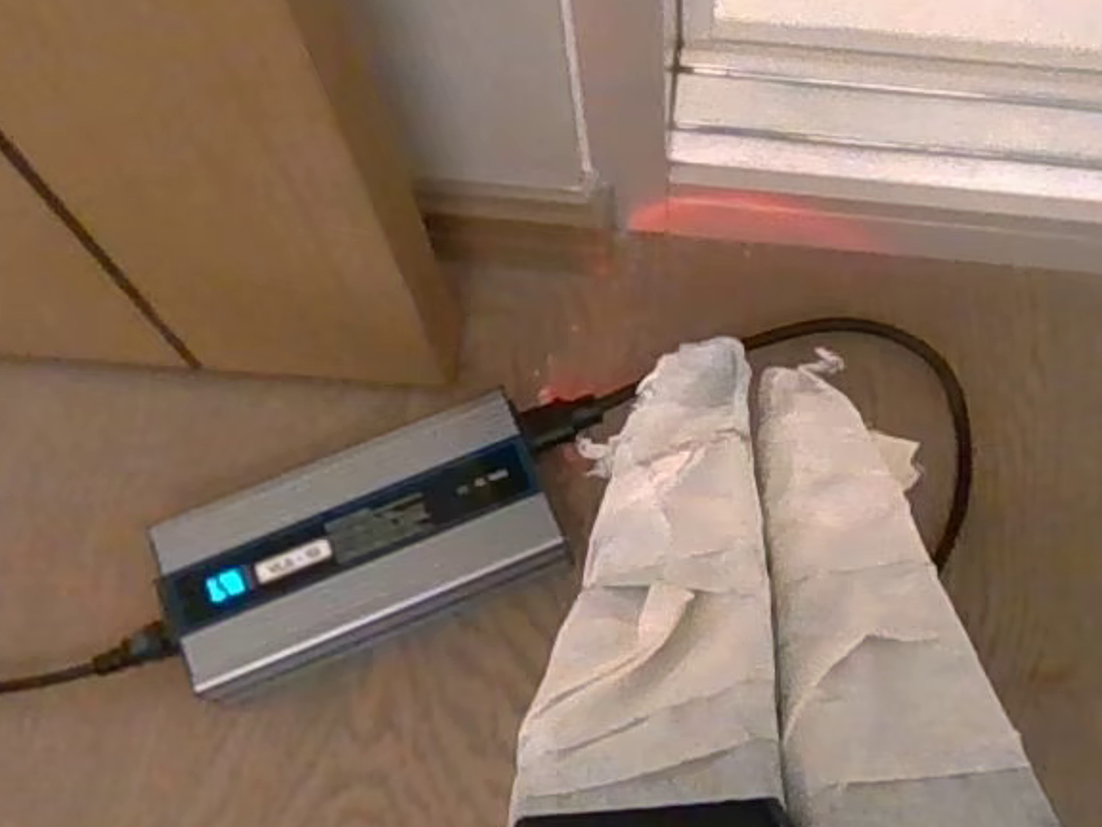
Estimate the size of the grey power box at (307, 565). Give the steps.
Physical size ≈ 22.0 cm
Opposite edges: (167, 621), (536, 475)
Apparent size = √((536 − 167)² + (621 − 475)²) = 397 px
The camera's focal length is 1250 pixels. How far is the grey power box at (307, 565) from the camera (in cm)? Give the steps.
Distance = focal length × physical size ÷ apparent size = 1250 × 22.0 ÷ 397 = 69.3 cm
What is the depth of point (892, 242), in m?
0.810
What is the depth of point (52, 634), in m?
0.750
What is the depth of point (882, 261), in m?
0.817
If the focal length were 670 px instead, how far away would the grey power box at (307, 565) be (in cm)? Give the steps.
Distance = focal length × physical size ÷ apparent size = 670 × 22.0 ÷ 397 = 37.1 cm
